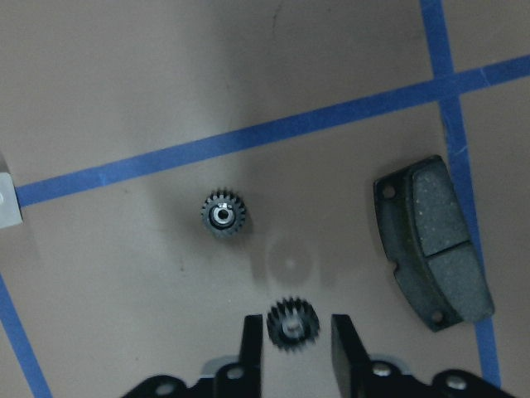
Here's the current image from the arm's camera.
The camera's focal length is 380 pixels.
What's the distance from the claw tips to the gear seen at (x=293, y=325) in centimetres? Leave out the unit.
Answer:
1.5
